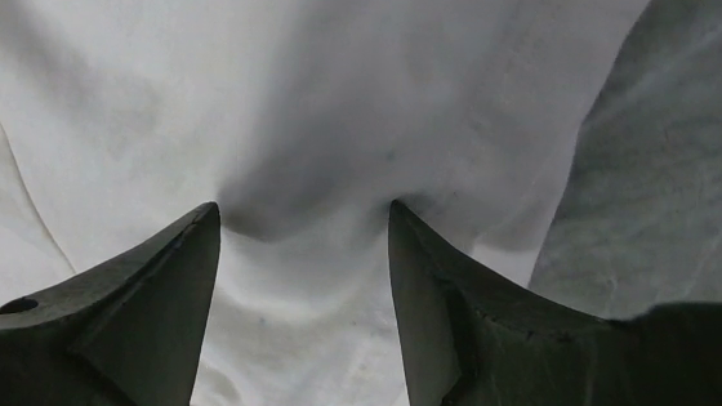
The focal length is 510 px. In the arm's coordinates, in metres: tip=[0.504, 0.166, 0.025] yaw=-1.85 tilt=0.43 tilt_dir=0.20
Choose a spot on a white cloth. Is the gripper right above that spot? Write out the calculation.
White cloth: pixel (304, 36)
Spot straight below the gripper: (306, 205)
Error right in the picture ≈ 0.000 m
Error up in the picture ≈ 0.052 m
Picture right, in the arm's axes = (cos(yaw), sin(yaw)) = (cos(-1.85), sin(-1.85)) = (-0.276, -0.961)
Picture up, in the arm's axes = (-sin(yaw), cos(yaw)) = (0.961, -0.276)
Move = error right · picture right + error up · picture up = 0.000 · (-0.276, -0.961) + 0.052 · (0.961, -0.276) = (0.050, -0.014) m
Goal = tip + move = (0.504, 0.166) + (0.050, -0.014) = (0.554, 0.152) m
Length of the move = √(0.050² + (-0.014)²) = 0.052 m
Lined up (within 0.02 m)? 0.052 ≥ 0.02, so no
